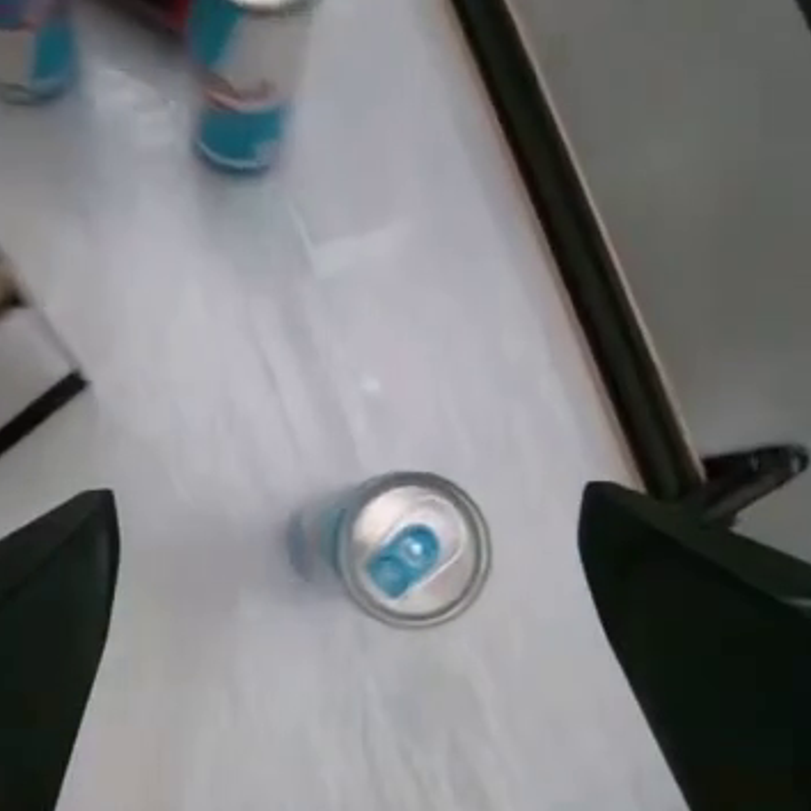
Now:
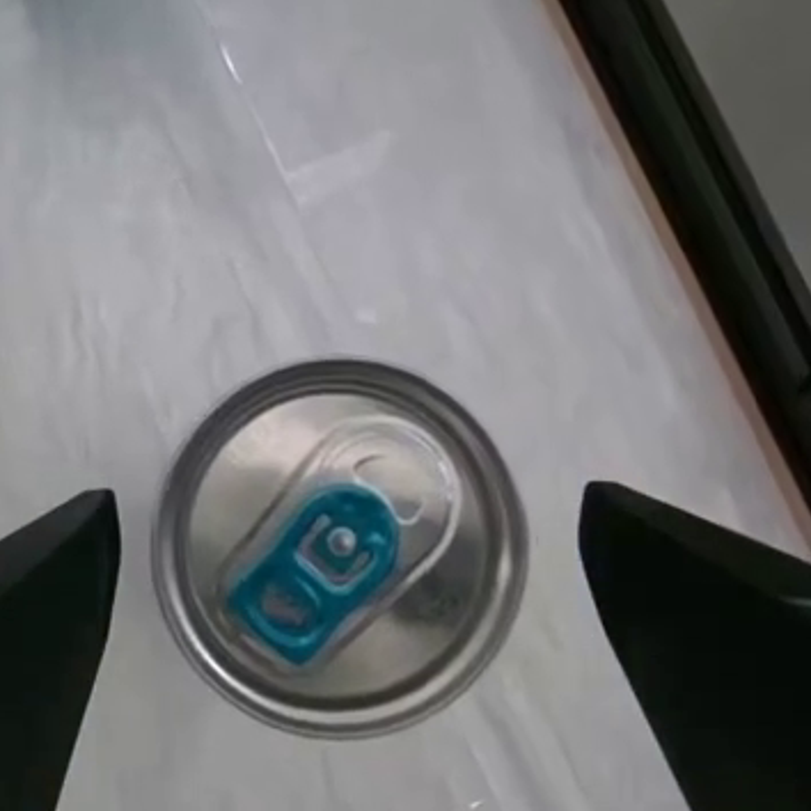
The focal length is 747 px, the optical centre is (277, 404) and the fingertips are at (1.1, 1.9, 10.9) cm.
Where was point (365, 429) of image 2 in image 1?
[426, 502]
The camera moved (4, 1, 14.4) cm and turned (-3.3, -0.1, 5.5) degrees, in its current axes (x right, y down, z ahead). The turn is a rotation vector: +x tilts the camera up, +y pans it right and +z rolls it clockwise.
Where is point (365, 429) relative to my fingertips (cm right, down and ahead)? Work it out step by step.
Same point in image 1: (426, 502)
Lens distortion: small
Corrected for the turn = (426, 502) rotated by (3.3, 0.1, -5.5) degrees = (433, 444)
Parallax in x = 433 − 365 = 68 px
Pixels from centre = 433 − 277 = 156 px
Depth = (focal length × move right − pixels from centre × move ahead) / parallax = (747 × 4 − 156 × 14.4) / 68 = (2988 − 2246.4) / 68 = 741.6 / 68 = 10.9 cm
Right of the camera = (x − centre x) × depth / focal length = (365 − 277) × 10.9 / 747 = 1.3 cm
Down from the camera = (y − centre y) × depth / focal length = (429 − 404) × 10.9 / 747 = 0.4 cm
From the fingertips = (right, down, depth) − fingertips = (1.3, 0.4, 10.9) − (1.1, 1.9, 10.9) = (0.2, -1.5, 0.0) cm
Between the fingers? maybe
